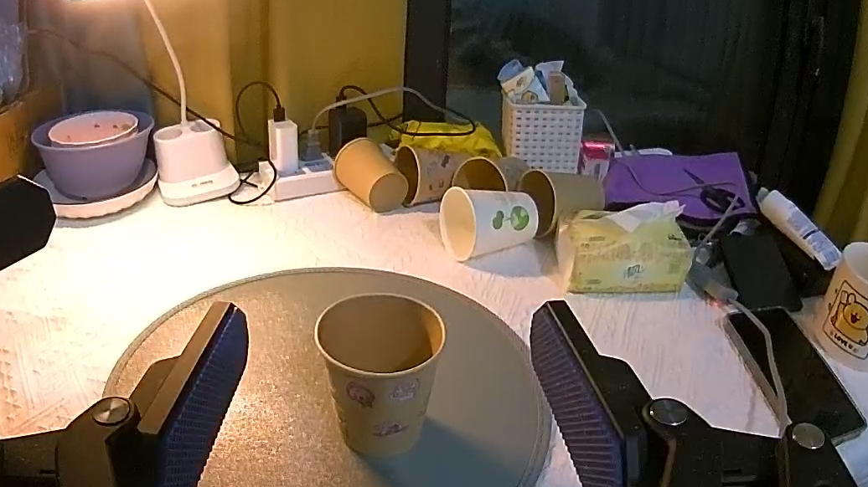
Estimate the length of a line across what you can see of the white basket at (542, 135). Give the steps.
True span ≈ 10.4 cm
Opposite edges: (502, 130), (581, 139)
Span in the image = √((581 - 502)² + (139 - 130)²) = 80 px
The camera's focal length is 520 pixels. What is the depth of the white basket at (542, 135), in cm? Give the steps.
Distance from the camera = focal length × true span / span in the image = 520 × 10.4 / 80 = 67.6 cm
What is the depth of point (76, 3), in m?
0.59
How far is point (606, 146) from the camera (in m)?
0.66
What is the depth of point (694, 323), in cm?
38.7
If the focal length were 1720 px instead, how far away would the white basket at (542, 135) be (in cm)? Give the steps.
Distance from the camera = focal length × true span / span in the image = 1720 × 10.4 / 80 = 223.6 cm
